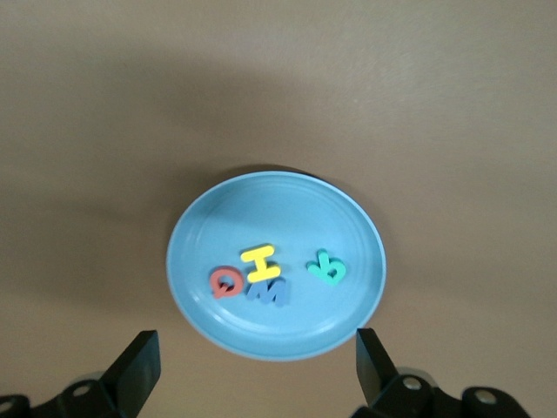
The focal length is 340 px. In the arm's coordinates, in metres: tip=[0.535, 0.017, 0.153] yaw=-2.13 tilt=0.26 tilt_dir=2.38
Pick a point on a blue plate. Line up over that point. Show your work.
Blue plate: at (292, 212)
Where the gripper would land: (275, 214)
Gap right in the picture ≈ 0.016 m
Gap up in the picture ≈ 0.001 m
Picture right, in the arm's axes = (cos(yaw), sin(yaw)) = (cos(-2.13), sin(-2.13)) = (-0.531, -0.848)
Picture up, in the arm's axes = (-sin(yaw), cos(yaw)) = (0.848, -0.531)
Move = gap right × picture right + gap up × picture up = 0.016 × (-0.531, -0.848) + 0.001 × (0.848, -0.531) = (-0.008, -0.014) m
New position = tip + move = (0.535, 0.017) + (-0.008, -0.014) = (0.527, 0.003) m
Distance to move = √((-0.008)² + (-0.014)²) = 0.016 m
Lined up before the move (within 0.02 m)? 0.016 < 0.02, so yes
